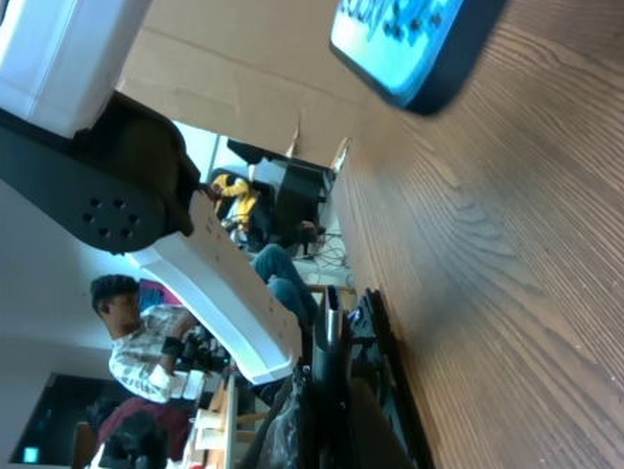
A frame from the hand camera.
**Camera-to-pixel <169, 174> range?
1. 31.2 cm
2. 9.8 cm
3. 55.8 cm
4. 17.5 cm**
1

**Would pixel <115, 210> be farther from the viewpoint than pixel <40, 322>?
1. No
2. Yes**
1

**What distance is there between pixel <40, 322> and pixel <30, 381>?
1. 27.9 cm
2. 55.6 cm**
2

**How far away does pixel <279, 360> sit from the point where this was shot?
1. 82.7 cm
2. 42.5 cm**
2

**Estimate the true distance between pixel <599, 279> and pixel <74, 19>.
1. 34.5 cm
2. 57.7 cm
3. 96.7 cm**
1

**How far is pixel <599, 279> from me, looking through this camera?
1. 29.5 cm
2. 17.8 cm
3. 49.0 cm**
1

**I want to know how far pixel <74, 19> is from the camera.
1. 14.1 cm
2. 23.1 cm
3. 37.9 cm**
2

